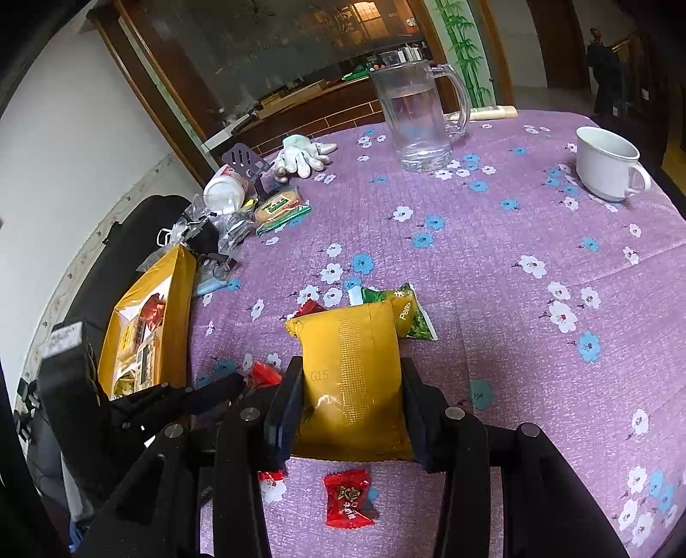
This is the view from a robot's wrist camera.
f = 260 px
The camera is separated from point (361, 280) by 24 cm.
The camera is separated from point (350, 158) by 41 cm.
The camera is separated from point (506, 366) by 14 cm.
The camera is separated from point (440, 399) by 8 cm.
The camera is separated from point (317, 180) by 41 cm.
